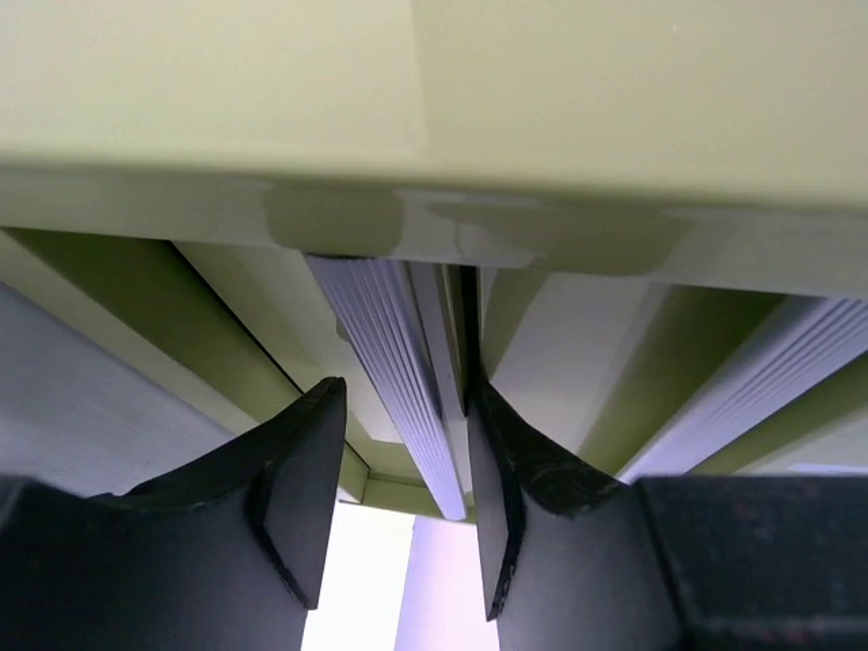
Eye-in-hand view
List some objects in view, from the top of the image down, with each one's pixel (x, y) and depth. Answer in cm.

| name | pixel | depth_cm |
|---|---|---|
| ribbed grey strip | [373, 300] | 8.0 |
| ribbed grey strip | [806, 341] | 6.9 |

